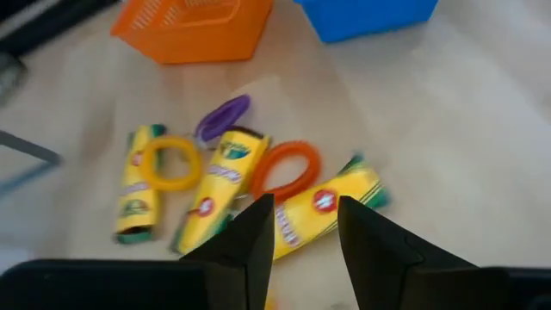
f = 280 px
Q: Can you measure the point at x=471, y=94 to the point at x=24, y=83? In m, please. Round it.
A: 0.63
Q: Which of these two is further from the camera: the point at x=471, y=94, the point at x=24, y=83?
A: point at x=24, y=83
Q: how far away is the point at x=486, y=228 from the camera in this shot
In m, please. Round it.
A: 0.15
